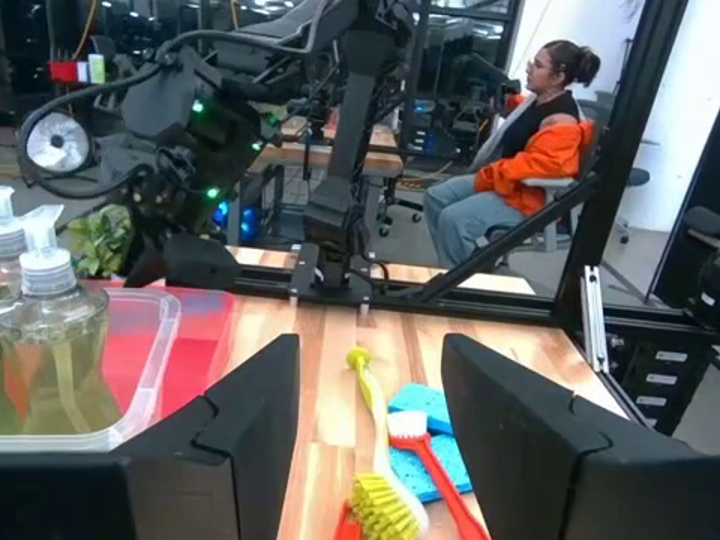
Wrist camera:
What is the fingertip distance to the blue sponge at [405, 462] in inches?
About 14.0 inches straight-line.
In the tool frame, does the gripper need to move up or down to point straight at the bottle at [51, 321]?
It's down.
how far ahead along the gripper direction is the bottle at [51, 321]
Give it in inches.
5.3 inches in the pointing direction.
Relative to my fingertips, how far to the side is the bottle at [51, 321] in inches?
About 6.3 inches to the left.
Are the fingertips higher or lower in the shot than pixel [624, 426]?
In the shot, the fingertips appear higher than pixel [624, 426].
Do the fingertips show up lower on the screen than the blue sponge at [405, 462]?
No.
